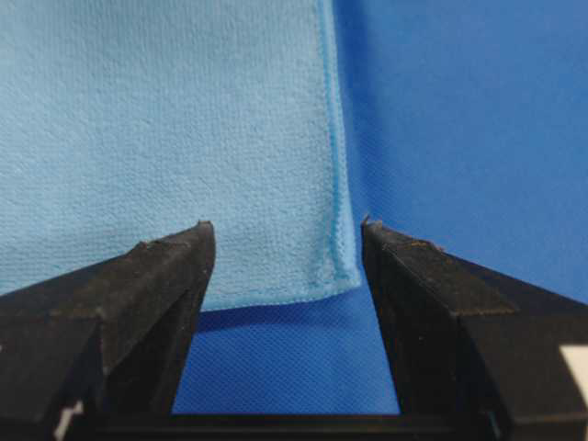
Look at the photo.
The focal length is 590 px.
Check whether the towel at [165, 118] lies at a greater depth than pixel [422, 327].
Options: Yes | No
Yes
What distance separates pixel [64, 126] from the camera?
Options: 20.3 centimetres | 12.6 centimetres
20.3 centimetres
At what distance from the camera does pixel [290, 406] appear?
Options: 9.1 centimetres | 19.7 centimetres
19.7 centimetres
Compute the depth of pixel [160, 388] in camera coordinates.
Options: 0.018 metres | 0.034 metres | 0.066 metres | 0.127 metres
0.127 metres
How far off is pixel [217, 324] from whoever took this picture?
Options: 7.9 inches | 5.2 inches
7.9 inches
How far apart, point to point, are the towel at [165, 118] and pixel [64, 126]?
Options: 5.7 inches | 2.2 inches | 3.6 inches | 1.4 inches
1.4 inches
